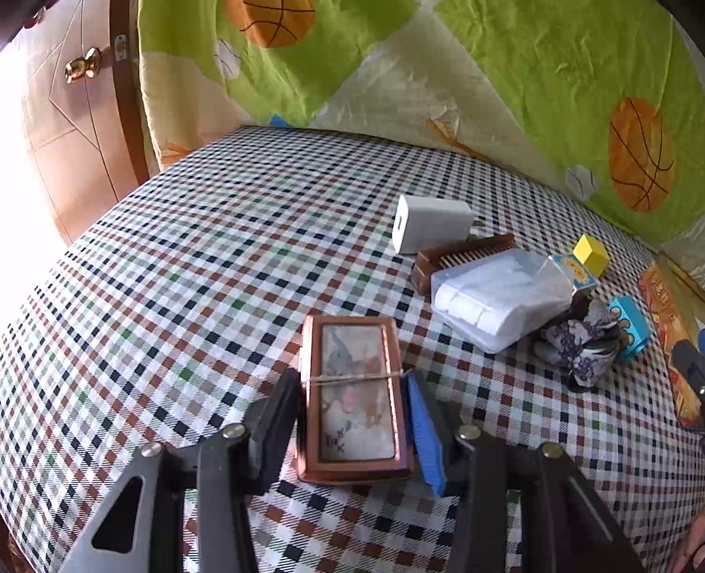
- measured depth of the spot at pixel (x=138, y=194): 23.6 centimetres
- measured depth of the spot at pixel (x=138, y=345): 12.4 centimetres
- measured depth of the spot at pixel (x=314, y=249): 18.5 centimetres
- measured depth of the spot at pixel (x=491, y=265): 15.3 centimetres
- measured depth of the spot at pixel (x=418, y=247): 18.0 centimetres
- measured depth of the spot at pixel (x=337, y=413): 9.9 centimetres
